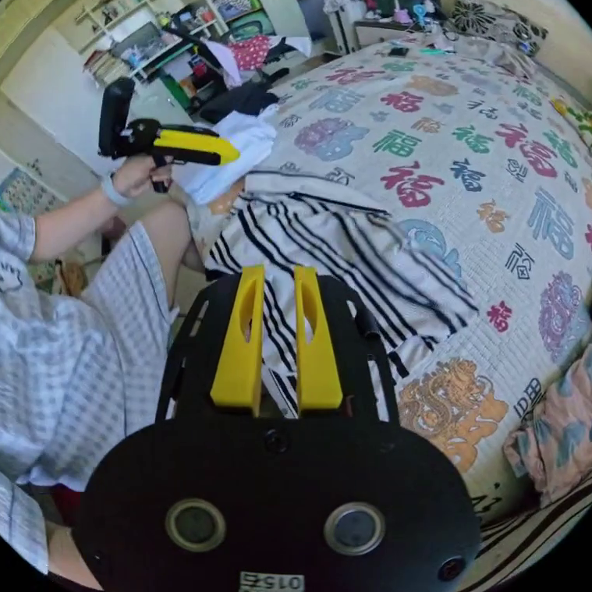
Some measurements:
Q: Checking: how far is the spot at (406, 168) from my camera right now (cm)?
A: 36.7 cm
Q: What's the z-distance of the spot at (462, 278) from the camera (cm)?
A: 29.2 cm
Q: What is the distance between the camera and the spot at (235, 338) (cm)?
A: 7.8 cm
Q: Given the spot at (218, 384) and the spot at (425, 294), return the one closer to the camera.
A: the spot at (218, 384)
Q: In terms of depth, which comes first from the camera: the spot at (221, 222) or the spot at (452, 258)?
A: the spot at (452, 258)
